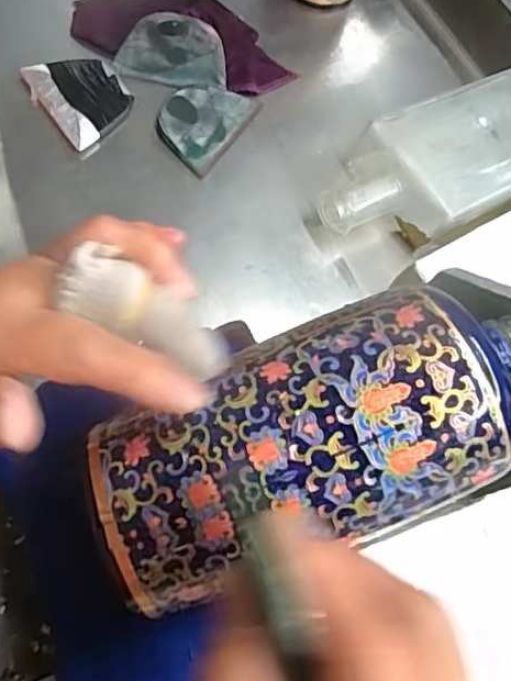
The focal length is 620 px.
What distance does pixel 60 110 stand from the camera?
16.26 inches

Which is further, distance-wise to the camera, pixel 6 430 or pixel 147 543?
pixel 147 543

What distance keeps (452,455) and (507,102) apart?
30.8cm

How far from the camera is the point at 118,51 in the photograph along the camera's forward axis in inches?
17.17

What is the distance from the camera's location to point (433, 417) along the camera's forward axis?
0.239m

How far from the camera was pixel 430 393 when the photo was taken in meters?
0.239

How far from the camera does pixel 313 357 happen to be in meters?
0.249

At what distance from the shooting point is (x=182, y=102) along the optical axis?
0.430 meters

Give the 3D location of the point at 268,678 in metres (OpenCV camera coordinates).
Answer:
(0.002, 0.081, 0.178)

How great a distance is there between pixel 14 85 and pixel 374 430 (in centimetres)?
36.8

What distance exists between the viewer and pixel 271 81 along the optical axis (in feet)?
1.515

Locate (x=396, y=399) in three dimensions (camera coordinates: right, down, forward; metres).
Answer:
(0.050, 0.019, 0.238)

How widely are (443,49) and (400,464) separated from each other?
0.434 meters

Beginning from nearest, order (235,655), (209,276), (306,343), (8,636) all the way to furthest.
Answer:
(235,655) → (306,343) → (8,636) → (209,276)

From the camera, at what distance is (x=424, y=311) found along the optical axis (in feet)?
0.823

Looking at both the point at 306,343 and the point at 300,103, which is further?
the point at 300,103

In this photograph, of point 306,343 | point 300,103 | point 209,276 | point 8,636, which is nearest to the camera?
point 306,343

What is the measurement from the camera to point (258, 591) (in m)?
0.180

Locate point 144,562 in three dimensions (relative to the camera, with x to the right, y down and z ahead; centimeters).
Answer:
(-4.0, 7.5, 24.0)

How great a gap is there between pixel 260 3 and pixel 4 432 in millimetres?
463

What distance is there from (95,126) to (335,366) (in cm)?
26.9

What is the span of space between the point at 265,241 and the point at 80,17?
246mm

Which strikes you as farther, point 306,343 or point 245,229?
point 245,229
